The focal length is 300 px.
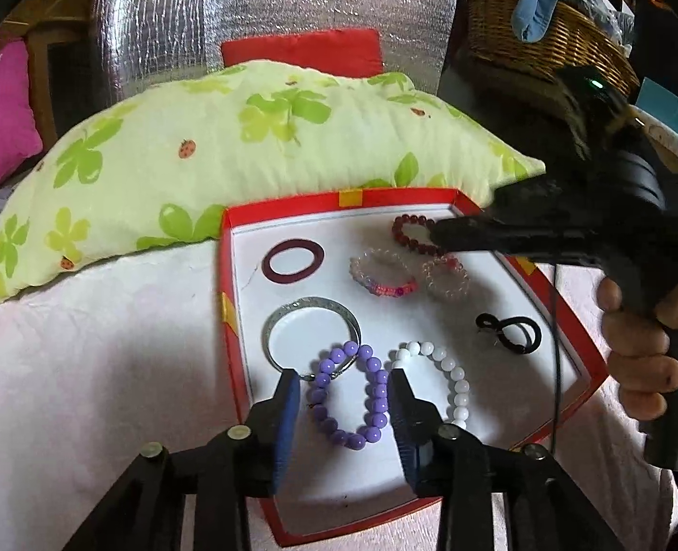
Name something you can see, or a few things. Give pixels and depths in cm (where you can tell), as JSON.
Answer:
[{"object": "white bead bracelet", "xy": [442, 376]}, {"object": "silver bangle", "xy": [312, 337]}, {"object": "pale pink blanket", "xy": [101, 381], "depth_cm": 15.3}, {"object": "red-rimmed tray", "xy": [231, 270]}, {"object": "green flowered pillow", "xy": [245, 155], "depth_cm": 24.9}, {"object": "purple bead bracelet", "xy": [348, 395]}]

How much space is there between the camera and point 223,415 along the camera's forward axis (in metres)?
0.154

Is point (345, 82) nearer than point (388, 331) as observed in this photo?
No

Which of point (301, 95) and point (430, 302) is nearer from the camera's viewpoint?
point (430, 302)

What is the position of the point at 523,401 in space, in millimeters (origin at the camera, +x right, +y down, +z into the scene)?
(133, 87, 168)

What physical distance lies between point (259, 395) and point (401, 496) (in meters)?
0.102

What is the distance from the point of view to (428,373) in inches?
7.15

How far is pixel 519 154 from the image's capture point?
0.382 meters

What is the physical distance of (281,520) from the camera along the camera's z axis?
11.0cm

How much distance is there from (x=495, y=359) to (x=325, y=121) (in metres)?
0.269

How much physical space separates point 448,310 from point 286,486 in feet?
0.566

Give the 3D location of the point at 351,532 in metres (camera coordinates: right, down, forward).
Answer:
(0.005, 0.108, 0.090)

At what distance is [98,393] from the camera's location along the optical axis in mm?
146

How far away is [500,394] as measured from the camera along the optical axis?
0.172m

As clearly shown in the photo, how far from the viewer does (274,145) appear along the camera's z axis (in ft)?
0.843

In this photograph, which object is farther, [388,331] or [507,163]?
[507,163]

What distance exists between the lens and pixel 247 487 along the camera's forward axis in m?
0.061

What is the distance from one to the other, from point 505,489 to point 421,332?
0.151 meters
